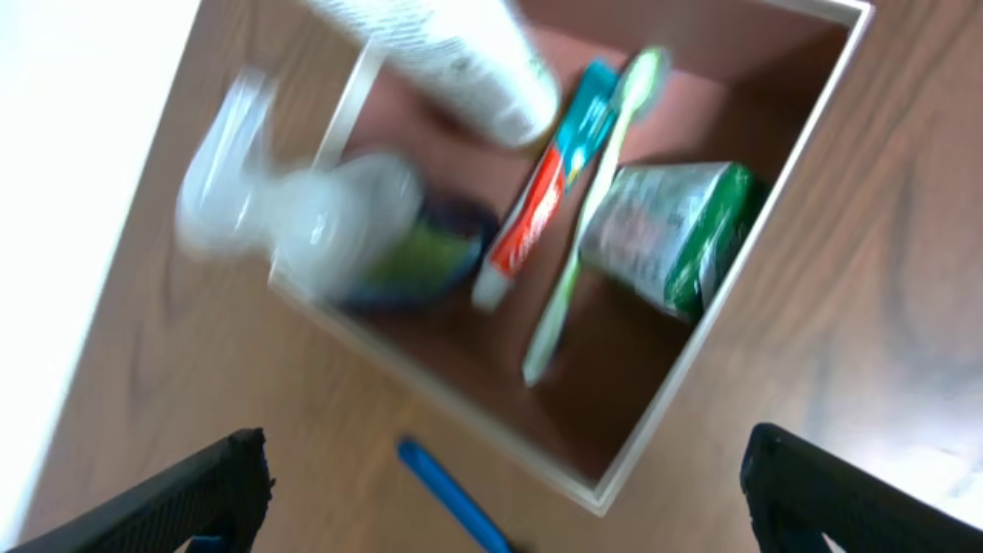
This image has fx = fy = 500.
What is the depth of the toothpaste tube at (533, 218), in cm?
28.1
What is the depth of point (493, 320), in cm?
30.0
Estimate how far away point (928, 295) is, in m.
0.221
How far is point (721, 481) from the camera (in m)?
0.247
